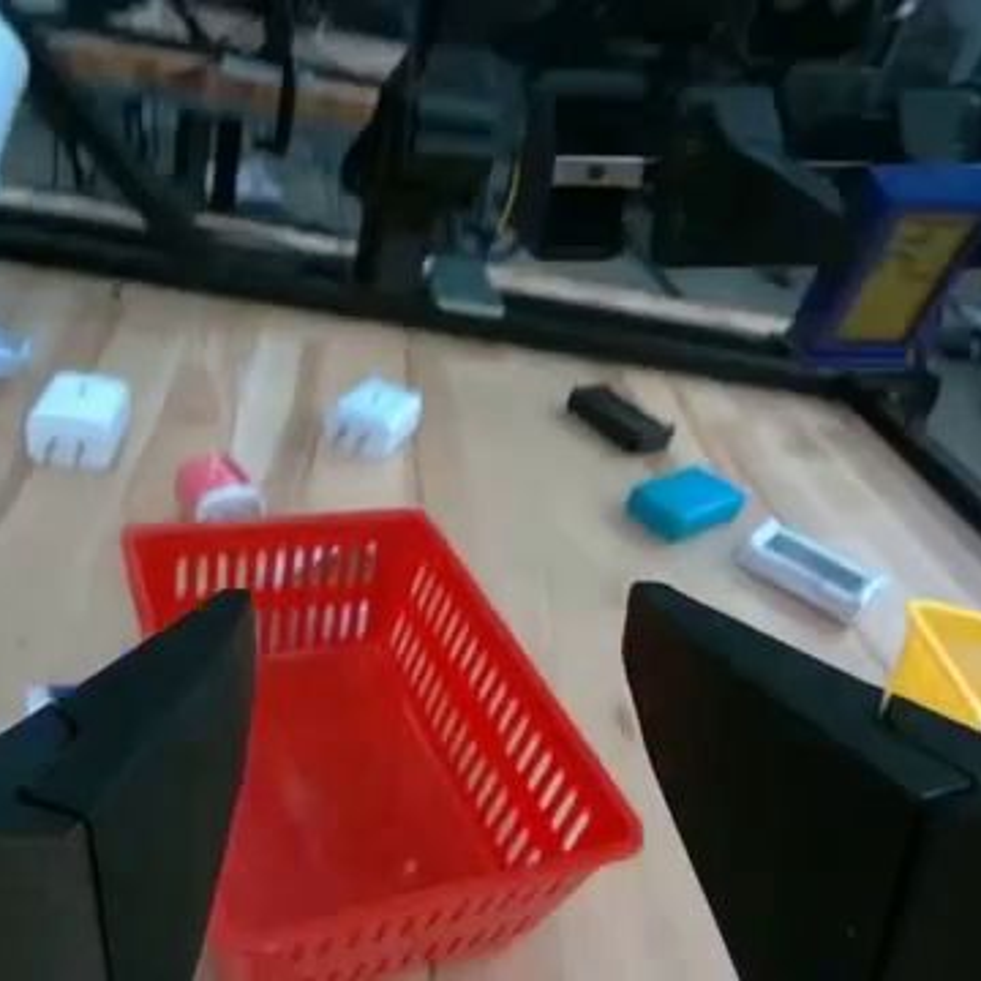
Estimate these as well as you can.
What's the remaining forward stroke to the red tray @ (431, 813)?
136 mm
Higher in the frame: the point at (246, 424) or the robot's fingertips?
the point at (246, 424)
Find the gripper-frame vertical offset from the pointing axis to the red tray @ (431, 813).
145 mm down
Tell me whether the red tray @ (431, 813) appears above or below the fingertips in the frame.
below
